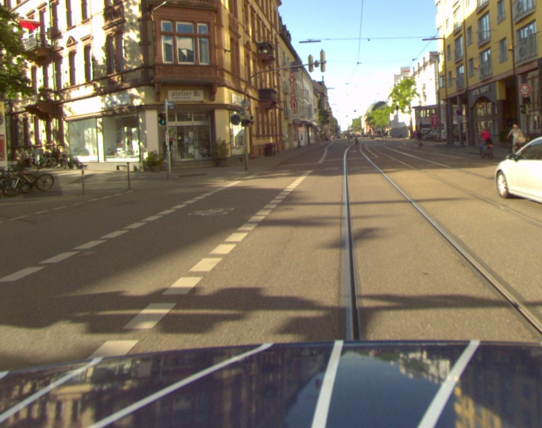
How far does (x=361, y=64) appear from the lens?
20.9 meters

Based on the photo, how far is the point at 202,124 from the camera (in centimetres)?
2369

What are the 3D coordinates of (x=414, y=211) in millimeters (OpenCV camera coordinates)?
(3089, -31, 8350)

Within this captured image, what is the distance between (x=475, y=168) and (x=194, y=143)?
15391 mm

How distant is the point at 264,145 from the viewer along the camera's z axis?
33.5 m

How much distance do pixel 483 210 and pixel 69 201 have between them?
43.0 feet

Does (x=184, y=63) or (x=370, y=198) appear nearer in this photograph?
(x=370, y=198)

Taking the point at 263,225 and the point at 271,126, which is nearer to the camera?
the point at 263,225

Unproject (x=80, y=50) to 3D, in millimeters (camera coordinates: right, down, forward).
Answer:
(-11776, -10385, 26257)

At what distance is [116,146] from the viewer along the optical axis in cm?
2569

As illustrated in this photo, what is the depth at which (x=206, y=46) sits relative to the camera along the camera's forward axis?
853 inches

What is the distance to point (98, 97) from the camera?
25.0 m

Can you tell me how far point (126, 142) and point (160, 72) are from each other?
235 inches

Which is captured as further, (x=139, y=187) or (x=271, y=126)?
(x=271, y=126)

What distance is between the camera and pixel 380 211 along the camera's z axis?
335 inches

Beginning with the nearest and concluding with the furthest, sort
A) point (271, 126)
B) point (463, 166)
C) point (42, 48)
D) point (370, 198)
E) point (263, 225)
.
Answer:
point (263, 225)
point (370, 198)
point (463, 166)
point (42, 48)
point (271, 126)

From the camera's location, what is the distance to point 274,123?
3864 cm

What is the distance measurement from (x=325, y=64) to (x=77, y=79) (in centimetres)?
1665

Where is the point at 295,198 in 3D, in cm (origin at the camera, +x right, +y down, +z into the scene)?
(72, -43, 1092)

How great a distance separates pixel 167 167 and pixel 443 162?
14.5 metres

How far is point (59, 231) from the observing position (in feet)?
30.5

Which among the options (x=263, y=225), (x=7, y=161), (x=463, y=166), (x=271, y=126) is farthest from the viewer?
(x=271, y=126)

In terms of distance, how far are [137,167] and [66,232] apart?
1420cm
